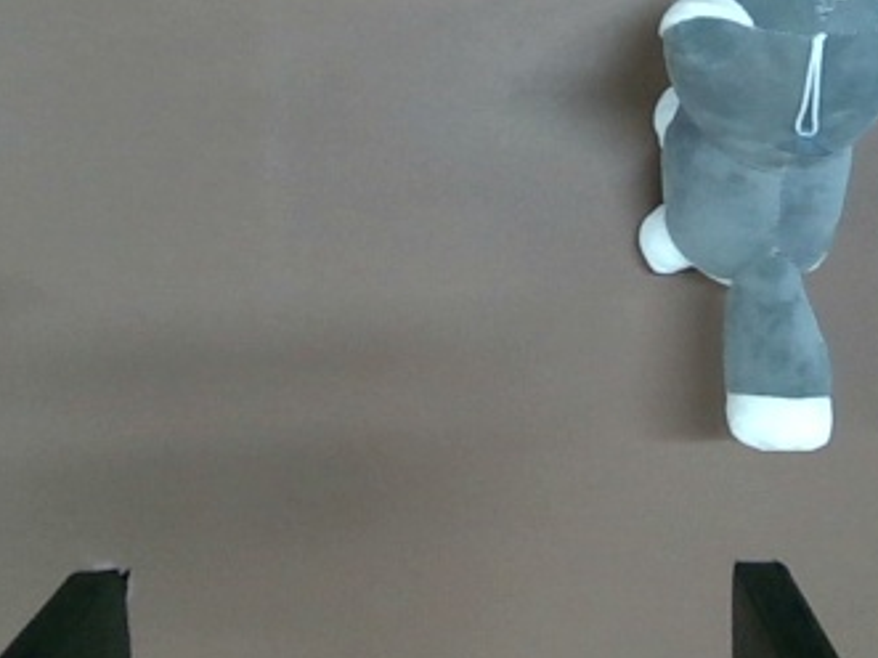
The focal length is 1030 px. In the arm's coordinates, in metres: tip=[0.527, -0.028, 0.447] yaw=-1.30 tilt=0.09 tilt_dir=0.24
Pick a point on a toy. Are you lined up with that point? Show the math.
Toy: pixel (797, 33)
Going straight down, the gripper lands at: (473, 292)
Gap right in the image: about 0.149 m
Gap up in the image: about 0.130 m
Image right, in the arm's axes = (cos(yaw), sin(yaw)) = (cos(-1.30), sin(-1.30)) = (0.267, -0.964)
Image up, in the arm's axes = (-sin(yaw), cos(yaw)) = (0.964, 0.267)
Move = gap right * image right + gap up * image up = 0.149 * (0.267, -0.964) + 0.130 * (0.964, 0.267) = (0.165, -0.109) m
Goal = tip + move = (0.527, -0.028) + (0.165, -0.109) = (0.692, -0.137) m
Length of the move = sqrt(0.165^2 + (-0.109)^2) = 0.198 m
Lined up (within 0.02 m)? 0.198 >= 0.02, so no
